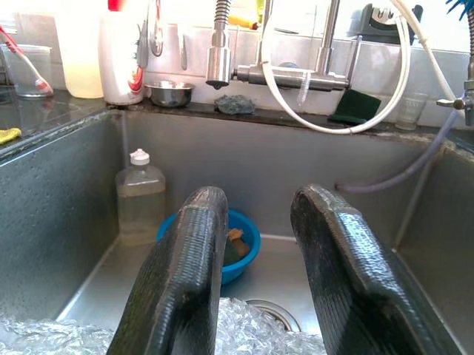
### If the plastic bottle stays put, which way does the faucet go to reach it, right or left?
Left.

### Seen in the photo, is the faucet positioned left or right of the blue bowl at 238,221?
Right.

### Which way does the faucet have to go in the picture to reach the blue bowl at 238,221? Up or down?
Down.

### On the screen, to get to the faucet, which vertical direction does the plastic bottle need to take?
Up.

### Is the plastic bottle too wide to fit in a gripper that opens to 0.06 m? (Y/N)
Y.

